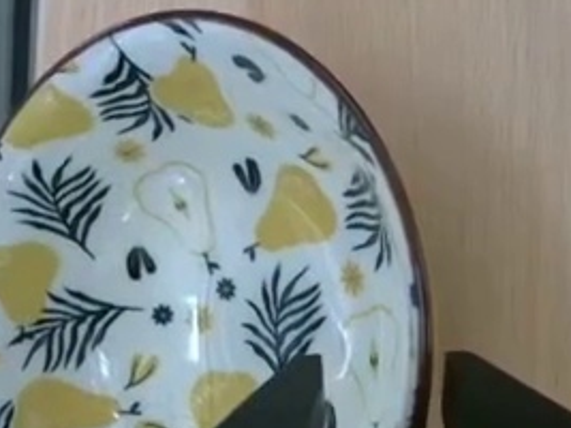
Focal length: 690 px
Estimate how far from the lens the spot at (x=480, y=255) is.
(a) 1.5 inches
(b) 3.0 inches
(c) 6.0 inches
c

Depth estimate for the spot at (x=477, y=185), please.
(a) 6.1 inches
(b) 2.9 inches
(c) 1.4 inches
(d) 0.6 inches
a

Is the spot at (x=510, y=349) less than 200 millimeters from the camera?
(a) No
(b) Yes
b

